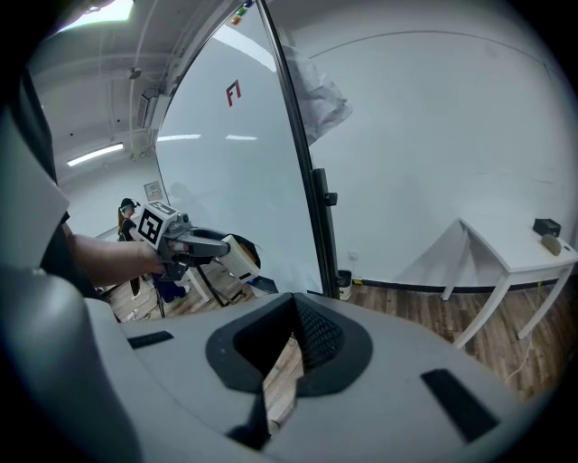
[INFO] sensor-to-spot at pixel (320, 201) distance (mm): 238
[INFO] lens-to-eraser at pixel (238, 259) distance (mm): 267
[INFO] camera range to the spot at pixel (375, 228) (mm): 1004
